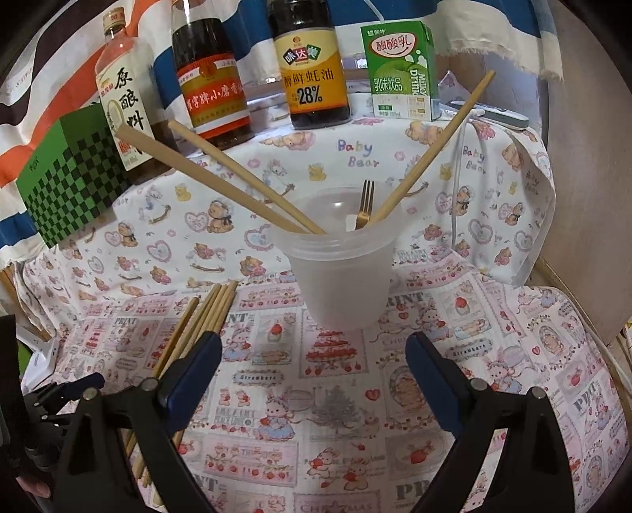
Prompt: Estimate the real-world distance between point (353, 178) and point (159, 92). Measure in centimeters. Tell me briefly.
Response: Straight line: 24.7 centimetres.

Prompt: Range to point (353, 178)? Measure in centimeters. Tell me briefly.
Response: Around 20.5 centimetres.

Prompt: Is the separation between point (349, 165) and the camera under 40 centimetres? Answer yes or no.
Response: Yes

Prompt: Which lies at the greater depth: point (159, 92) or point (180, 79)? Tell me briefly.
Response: Point (159, 92) lies farther out.

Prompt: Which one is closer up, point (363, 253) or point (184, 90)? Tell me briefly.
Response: Closer: point (363, 253)

